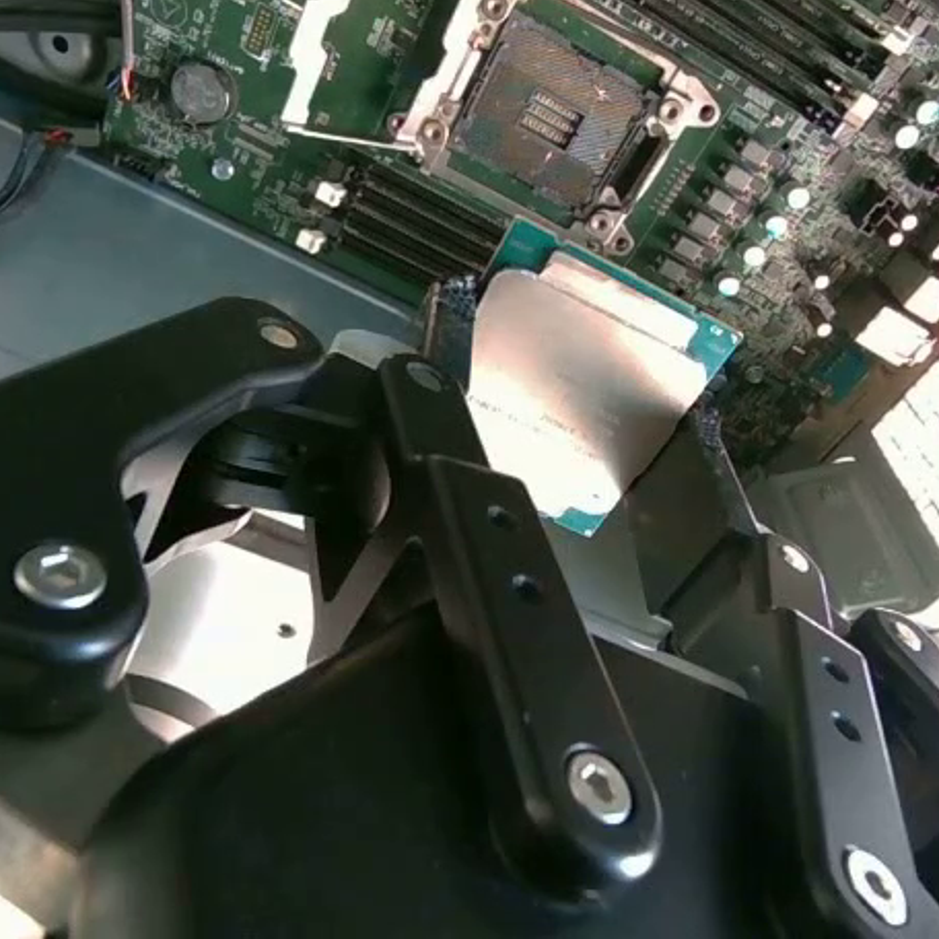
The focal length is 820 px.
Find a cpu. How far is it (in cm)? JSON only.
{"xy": [585, 388], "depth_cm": 15.2}
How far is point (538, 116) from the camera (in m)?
0.29
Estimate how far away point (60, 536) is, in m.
0.07
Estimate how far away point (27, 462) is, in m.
0.07
